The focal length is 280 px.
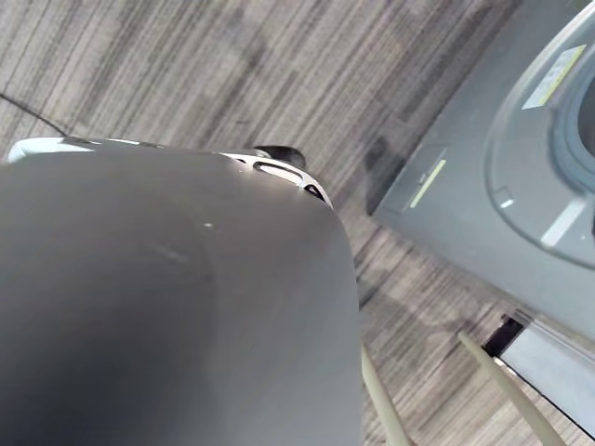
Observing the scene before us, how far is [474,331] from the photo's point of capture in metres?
0.720

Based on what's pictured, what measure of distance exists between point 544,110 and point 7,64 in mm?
912

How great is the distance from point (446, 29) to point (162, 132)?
0.615m

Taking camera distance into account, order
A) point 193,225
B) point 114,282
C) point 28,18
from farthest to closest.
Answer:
point 28,18 > point 193,225 > point 114,282

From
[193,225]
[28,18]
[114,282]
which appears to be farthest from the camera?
[28,18]

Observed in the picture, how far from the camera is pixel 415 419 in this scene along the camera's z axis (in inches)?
29.32

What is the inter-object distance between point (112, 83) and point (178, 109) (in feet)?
0.426

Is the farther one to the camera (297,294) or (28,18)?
(28,18)

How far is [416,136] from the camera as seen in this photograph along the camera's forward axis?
60.6 centimetres

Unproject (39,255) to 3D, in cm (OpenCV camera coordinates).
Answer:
(-4.7, 0.4, 5.0)

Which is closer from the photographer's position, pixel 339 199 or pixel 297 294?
pixel 297 294

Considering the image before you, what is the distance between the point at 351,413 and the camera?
0.076 meters

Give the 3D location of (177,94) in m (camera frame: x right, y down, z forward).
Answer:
(-0.257, -0.275, 0.567)

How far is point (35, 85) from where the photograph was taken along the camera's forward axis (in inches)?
21.79

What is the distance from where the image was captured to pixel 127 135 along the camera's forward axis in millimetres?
578

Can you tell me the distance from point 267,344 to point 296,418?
1.6cm

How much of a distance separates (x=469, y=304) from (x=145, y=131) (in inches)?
33.29

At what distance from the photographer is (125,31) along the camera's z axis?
0.538 metres

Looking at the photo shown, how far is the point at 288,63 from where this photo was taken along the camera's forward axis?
566mm

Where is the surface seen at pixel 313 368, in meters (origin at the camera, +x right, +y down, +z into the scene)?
(0.002, 0.033, 0.069)

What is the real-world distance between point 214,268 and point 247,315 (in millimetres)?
14

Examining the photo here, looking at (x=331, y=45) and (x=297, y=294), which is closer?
(x=297, y=294)

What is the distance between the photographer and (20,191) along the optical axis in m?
0.062
